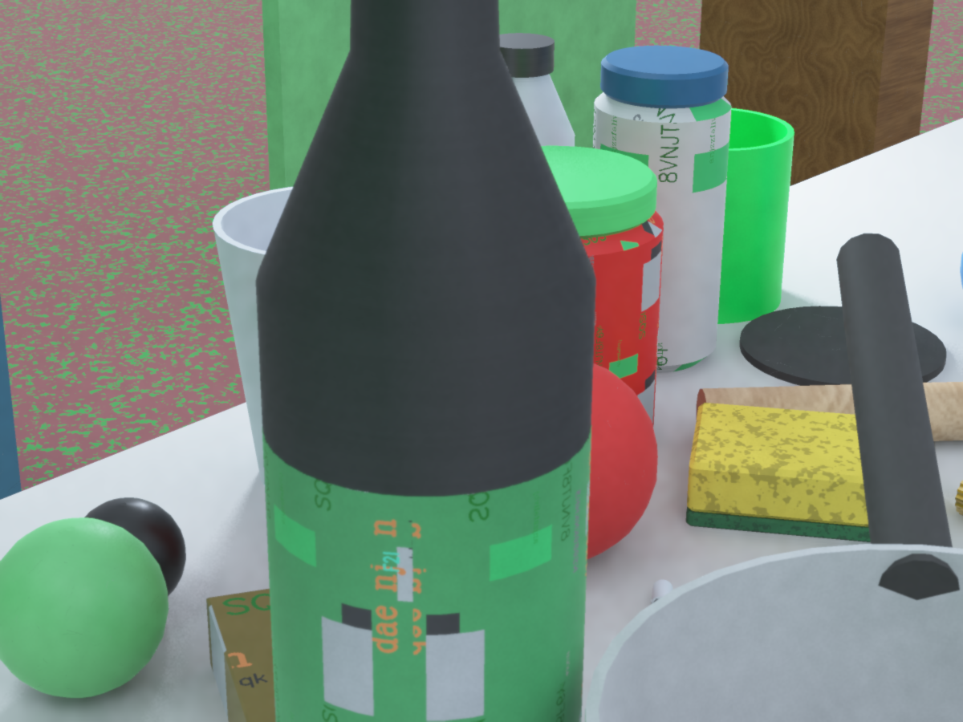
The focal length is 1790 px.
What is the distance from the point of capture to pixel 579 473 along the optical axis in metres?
0.403

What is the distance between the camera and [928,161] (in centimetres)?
111.5

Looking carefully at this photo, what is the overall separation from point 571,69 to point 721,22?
2.168 ft

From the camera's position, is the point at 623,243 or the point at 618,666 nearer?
the point at 618,666

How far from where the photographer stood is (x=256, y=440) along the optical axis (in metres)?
0.698

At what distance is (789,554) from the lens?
46.9 centimetres

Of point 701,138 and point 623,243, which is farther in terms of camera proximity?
point 701,138

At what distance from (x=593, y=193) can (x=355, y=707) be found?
0.321 metres

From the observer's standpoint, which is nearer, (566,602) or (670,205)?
(566,602)

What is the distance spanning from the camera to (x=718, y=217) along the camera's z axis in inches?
31.16

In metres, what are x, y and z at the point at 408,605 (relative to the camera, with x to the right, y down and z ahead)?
(-0.016, 0.053, 0.391)

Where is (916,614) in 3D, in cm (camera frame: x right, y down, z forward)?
(11.7, 6.8, 47.9)

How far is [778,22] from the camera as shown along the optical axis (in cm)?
227.7

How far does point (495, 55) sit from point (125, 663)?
0.264m

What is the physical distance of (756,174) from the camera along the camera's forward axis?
0.840m

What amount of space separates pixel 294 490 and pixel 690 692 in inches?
5.20

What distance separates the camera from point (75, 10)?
453.4 centimetres
